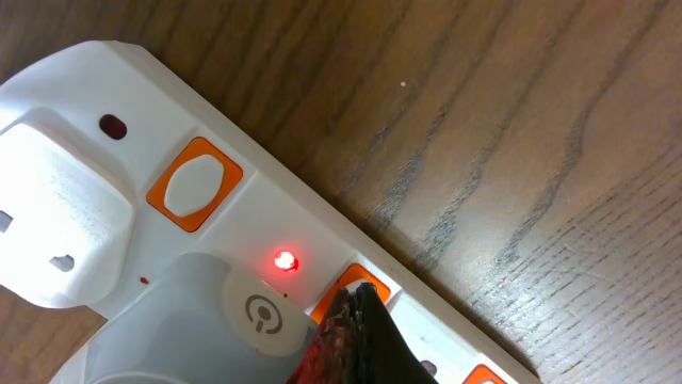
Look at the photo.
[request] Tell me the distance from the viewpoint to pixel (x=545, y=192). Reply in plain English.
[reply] Pixel (x=545, y=192) sits 10.8 cm from the camera.
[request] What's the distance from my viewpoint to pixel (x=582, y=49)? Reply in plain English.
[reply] From where the picture was taken, pixel (x=582, y=49) is about 9.5 cm away.
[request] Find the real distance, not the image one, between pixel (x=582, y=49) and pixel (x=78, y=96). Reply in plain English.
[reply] Measured point to point, pixel (x=582, y=49) and pixel (x=78, y=96) are 13.2 cm apart.
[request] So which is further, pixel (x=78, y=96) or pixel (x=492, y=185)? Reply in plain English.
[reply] In terms of distance to the camera, between pixel (x=78, y=96) and pixel (x=492, y=185) the larger belongs to pixel (x=492, y=185).
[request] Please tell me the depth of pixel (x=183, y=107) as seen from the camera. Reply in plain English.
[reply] Judging by eye, pixel (x=183, y=107) is 8.7 cm from the camera.
